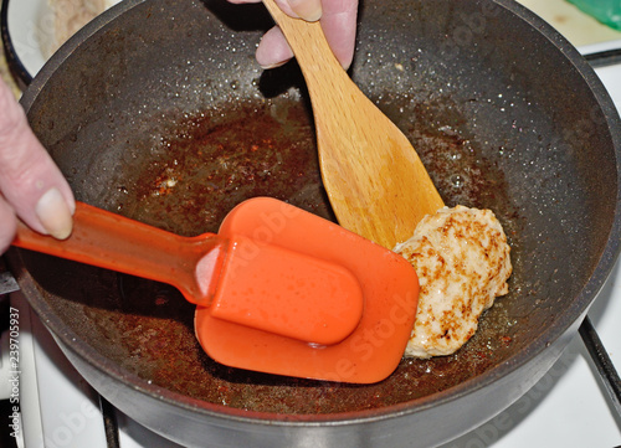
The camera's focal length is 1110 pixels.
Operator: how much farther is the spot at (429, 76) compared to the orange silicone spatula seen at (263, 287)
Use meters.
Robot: 0.122 metres
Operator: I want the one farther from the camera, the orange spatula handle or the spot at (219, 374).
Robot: the spot at (219, 374)
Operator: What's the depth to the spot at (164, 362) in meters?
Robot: 0.464 metres
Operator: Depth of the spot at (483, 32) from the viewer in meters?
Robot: 0.512 metres
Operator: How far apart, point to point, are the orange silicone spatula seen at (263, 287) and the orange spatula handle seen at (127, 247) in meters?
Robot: 0.057 metres
